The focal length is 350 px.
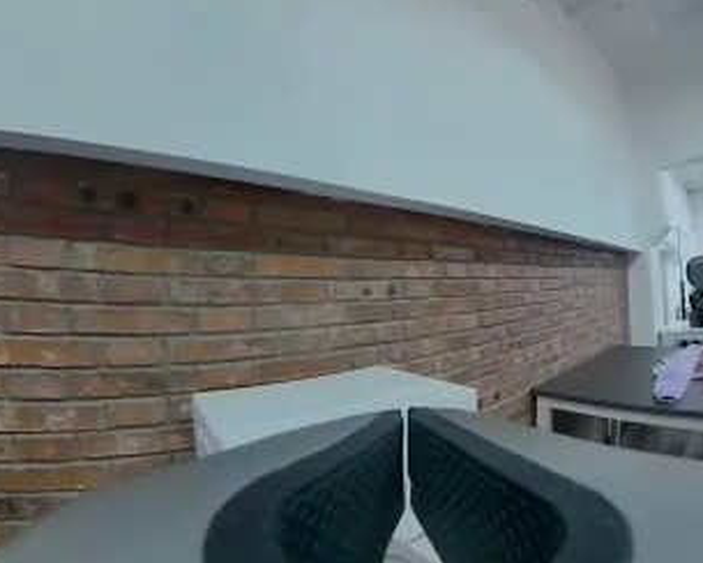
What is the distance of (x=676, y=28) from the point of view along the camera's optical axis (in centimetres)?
191.7

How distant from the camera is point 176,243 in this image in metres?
0.700

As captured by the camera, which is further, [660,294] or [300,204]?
[660,294]

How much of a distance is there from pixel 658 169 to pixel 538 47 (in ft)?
6.342

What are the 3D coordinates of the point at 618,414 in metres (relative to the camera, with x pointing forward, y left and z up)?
(1.074, -0.994, -0.532)

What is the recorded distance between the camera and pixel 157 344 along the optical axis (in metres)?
0.675

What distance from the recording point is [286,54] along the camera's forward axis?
2.225ft

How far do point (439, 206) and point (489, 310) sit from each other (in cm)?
54.6

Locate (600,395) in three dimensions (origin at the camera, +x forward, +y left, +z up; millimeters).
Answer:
(1189, -992, -488)

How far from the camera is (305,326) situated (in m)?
0.855

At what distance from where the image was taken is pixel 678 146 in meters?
2.119

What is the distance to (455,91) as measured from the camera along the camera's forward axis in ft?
3.277

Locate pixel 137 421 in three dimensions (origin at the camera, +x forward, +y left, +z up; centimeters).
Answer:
(64.4, 43.3, -28.5)

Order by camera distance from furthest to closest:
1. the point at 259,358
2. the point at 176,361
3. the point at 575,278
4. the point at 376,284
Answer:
the point at 575,278 > the point at 376,284 > the point at 259,358 > the point at 176,361

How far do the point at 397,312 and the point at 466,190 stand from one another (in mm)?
429

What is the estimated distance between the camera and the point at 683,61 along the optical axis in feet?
6.385

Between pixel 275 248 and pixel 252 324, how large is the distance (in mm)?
183

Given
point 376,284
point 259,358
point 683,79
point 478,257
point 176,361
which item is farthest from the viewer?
point 683,79

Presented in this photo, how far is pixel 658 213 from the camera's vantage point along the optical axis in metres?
2.325

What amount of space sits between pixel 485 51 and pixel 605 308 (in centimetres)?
193.2

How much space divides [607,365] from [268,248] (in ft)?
6.078

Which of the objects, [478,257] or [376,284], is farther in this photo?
[478,257]

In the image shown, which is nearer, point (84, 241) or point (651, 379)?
point (84, 241)
